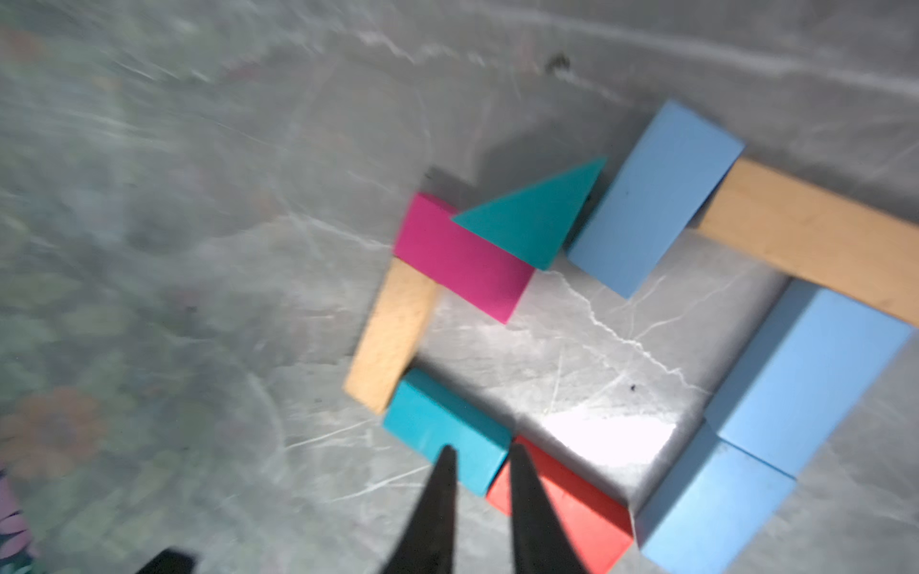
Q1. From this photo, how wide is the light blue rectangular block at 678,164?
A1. I'd say 2.8 centimetres.

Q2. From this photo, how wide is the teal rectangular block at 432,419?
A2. I'd say 3.1 centimetres.

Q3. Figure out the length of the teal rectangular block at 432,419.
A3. Probably 5.7 centimetres.

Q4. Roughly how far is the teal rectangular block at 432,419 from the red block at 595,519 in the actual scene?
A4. Looks like 8.0 centimetres.

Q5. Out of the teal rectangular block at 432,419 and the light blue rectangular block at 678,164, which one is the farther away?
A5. The teal rectangular block lies farther out.

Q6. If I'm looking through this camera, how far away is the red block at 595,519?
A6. Around 13.8 centimetres.

